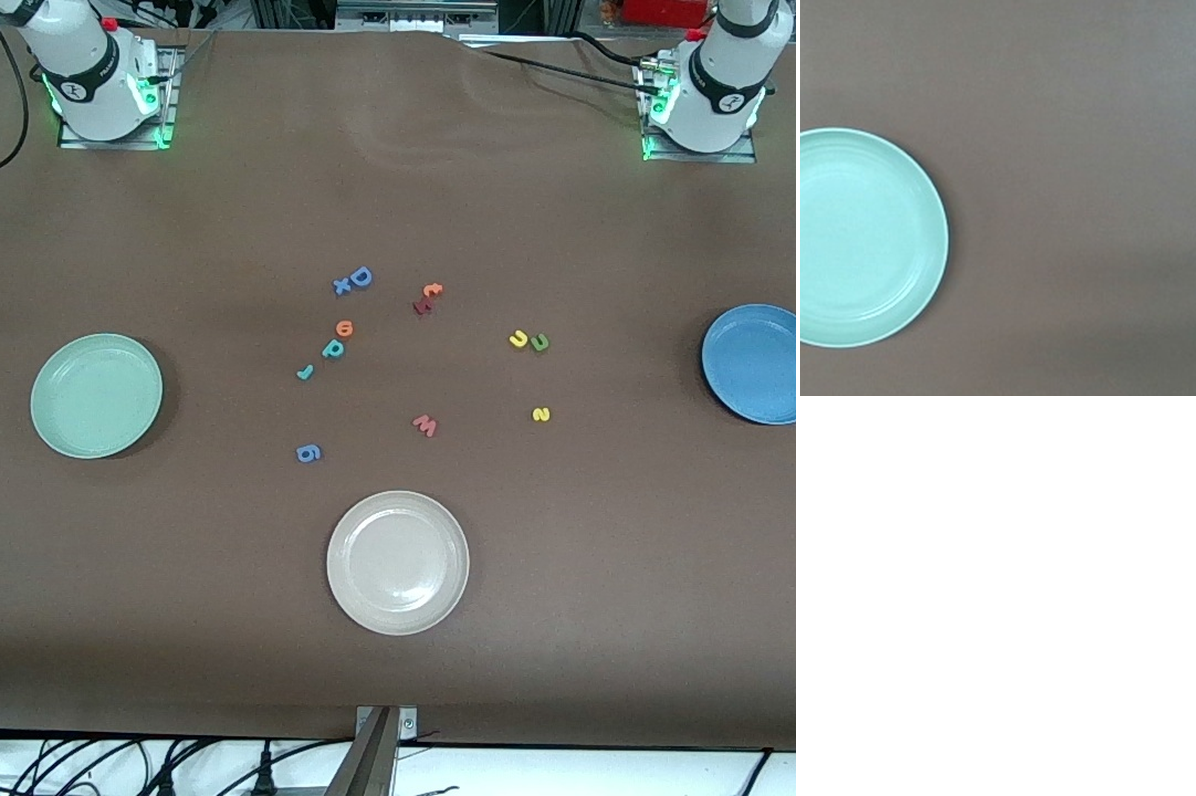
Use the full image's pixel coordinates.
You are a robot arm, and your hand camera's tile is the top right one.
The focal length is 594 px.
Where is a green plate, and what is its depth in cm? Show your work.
Pixel: (836, 237)
Edges: (836, 129), (836, 347)
Size in pixels = 347 − 129 = 218 px
Real size ≈ 20.0 cm
Distance from the camera = focal length × real size / size in pixels = 594 × 20.0 / 218 = 54.5 cm
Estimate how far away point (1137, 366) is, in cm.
57.4
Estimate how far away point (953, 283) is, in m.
0.559
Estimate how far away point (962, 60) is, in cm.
52.3
